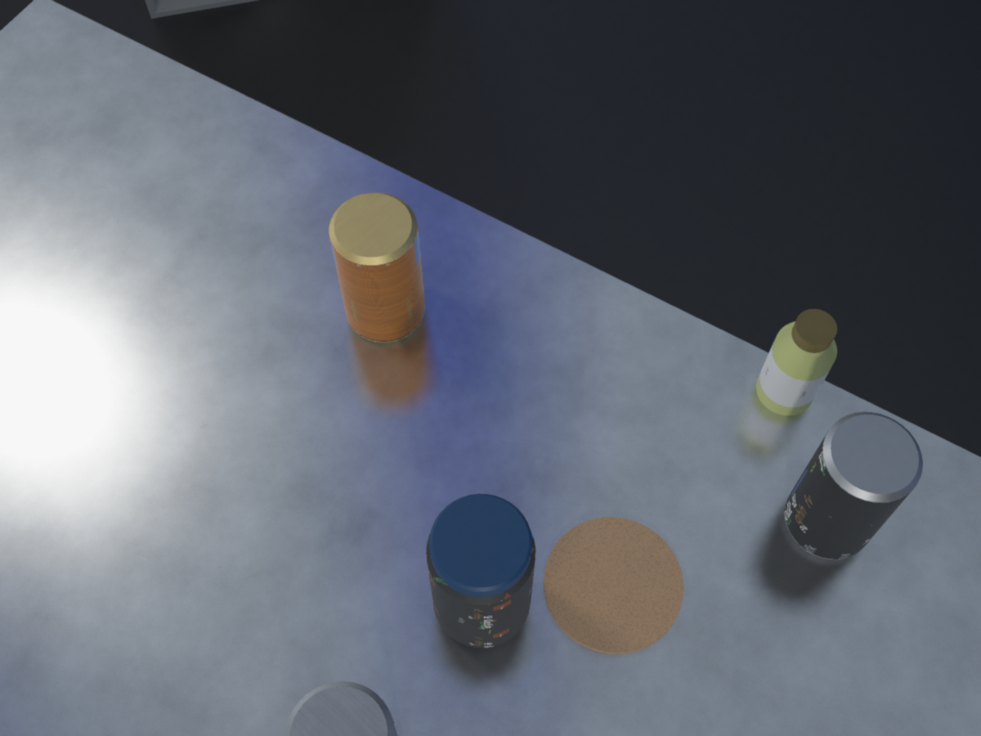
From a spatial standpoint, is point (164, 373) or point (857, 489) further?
point (164, 373)

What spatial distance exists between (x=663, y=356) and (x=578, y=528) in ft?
0.551

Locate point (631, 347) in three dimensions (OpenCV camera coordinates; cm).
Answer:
(11.6, -1.6, 93.9)

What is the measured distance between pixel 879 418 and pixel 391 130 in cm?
143.9

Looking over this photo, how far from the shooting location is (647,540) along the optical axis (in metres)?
0.855

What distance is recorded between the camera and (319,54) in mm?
2150

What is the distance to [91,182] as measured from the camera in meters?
1.019

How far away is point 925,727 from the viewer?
31.29 inches

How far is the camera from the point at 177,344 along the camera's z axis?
37.01 inches

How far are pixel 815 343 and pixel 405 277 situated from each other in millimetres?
306

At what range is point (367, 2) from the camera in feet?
7.264

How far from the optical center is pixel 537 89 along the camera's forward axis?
83.05 inches

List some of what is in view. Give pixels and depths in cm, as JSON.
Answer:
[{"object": "coaster", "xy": [613, 585], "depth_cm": 83.9}, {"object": "bottle", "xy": [798, 363], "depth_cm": 84.6}]

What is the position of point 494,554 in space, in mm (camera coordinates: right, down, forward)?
(2, 117, 719)

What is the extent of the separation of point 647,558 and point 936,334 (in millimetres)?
1198

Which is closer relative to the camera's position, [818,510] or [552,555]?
[818,510]

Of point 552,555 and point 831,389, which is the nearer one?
point 552,555

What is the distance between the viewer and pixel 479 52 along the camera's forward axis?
2153 millimetres
